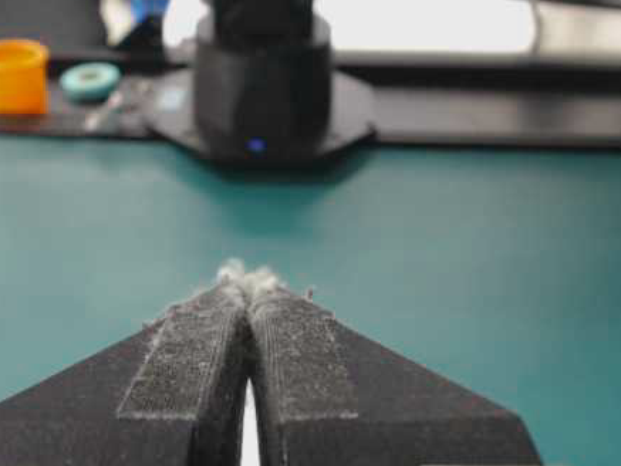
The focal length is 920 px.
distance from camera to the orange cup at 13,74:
84.1 cm
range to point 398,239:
71.1 cm
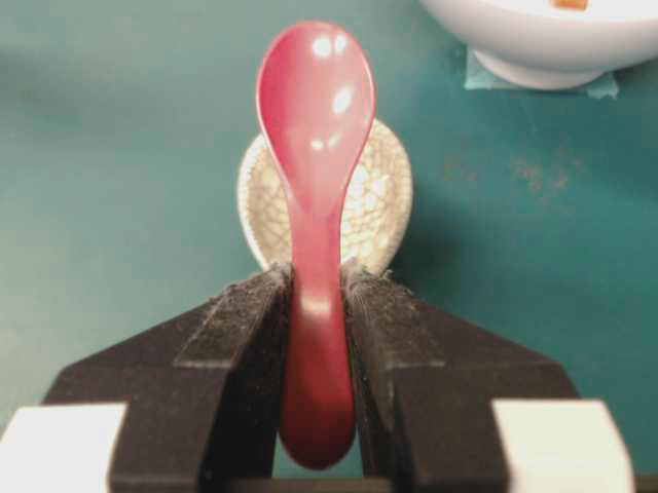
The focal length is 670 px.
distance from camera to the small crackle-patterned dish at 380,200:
24.7 cm
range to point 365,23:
33.8 cm
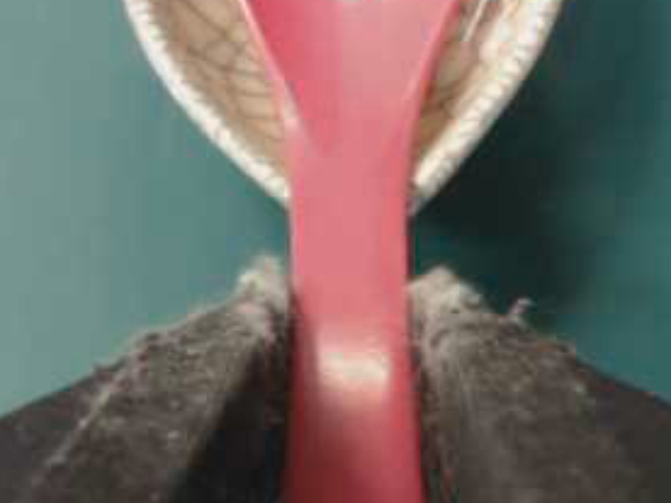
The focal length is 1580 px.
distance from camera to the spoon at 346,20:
19.2 cm
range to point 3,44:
23.9 cm
